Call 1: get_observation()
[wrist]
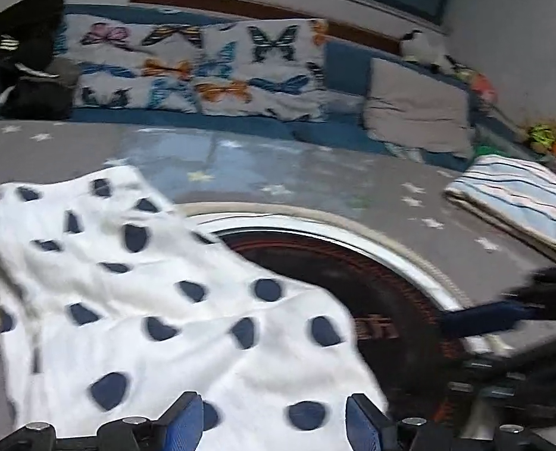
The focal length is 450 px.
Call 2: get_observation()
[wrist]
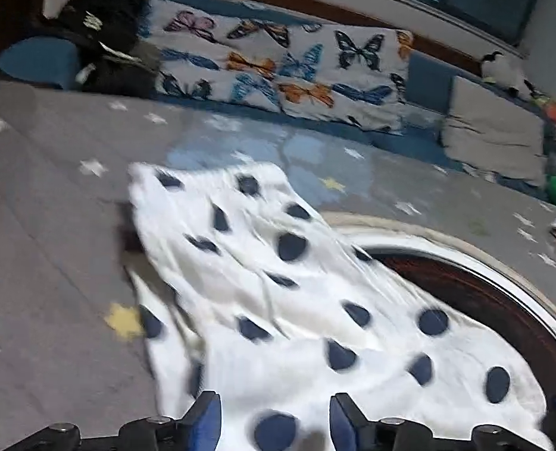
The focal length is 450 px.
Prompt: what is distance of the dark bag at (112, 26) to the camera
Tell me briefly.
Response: The depth is 1360 mm.

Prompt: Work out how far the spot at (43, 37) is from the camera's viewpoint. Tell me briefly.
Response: Maybe 1194 mm.

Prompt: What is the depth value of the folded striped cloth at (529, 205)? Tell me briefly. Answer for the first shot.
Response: Around 524 mm.

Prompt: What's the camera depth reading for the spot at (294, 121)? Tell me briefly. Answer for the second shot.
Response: 1603 mm, roughly.

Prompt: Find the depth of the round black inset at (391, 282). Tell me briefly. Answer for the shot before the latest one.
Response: Around 351 mm.

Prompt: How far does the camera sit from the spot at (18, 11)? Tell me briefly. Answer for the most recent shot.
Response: The depth is 1730 mm.

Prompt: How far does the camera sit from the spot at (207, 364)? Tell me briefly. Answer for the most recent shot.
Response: It's 180 mm away.

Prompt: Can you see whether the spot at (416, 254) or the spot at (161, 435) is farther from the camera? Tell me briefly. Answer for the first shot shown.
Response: Probably the spot at (416, 254).

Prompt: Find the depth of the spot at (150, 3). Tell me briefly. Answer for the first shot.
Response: Roughly 1930 mm from the viewpoint.

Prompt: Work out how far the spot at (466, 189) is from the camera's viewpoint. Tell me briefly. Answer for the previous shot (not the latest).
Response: Its depth is about 547 mm.

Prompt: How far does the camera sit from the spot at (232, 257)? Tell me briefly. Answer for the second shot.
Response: Estimated at 242 mm.

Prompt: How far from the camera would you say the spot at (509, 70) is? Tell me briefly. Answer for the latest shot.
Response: I'd say 2024 mm.

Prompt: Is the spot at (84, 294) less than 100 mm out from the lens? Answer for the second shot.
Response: No

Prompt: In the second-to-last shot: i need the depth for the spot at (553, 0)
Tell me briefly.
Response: 1887 mm.

